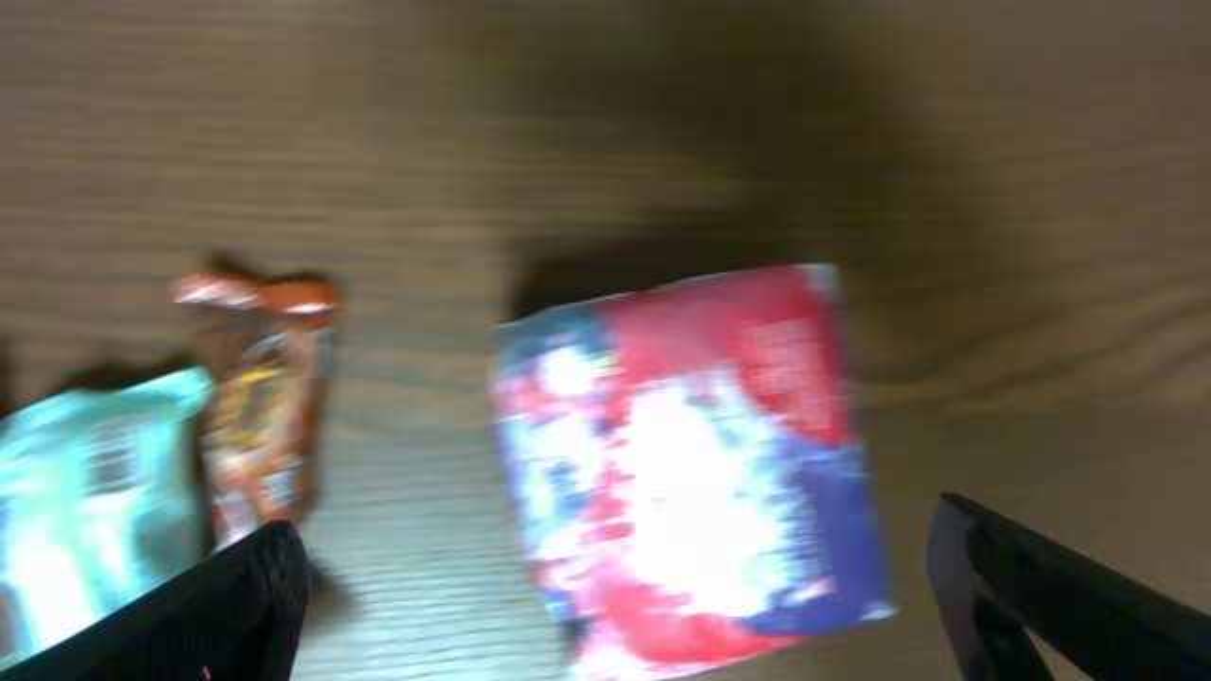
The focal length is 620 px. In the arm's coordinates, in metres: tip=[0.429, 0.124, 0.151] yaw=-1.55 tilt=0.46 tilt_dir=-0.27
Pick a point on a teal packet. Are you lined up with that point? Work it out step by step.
Teal packet: at (103, 509)
Going straight down, the gripper lands at: (546, 428)
Offset right in the image ≈ -0.142 m
Offset up in the image ≈ -0.018 m
Image right, in the arm's axes = (cos(yaw), sin(yaw)) = (cos(-1.55), sin(-1.55)) = (0.021, -1.000)
Image up, in the arm's axes = (-sin(yaw), cos(yaw)) = (1.000, 0.021)
Move = offset right * image right + offset up * image up = -0.142 * (0.021, -1.000) + (-0.018) * (1.000, 0.021) = (-0.021, 0.142) m
Target = tip + move = (0.429, 0.124) + (-0.021, 0.142) = (0.408, 0.266) m
Length of the move = sqrt((-0.021)^2 + 0.142^2) = 0.144 m
Lined up (within 0.02 m)? 0.144 >= 0.02, so no
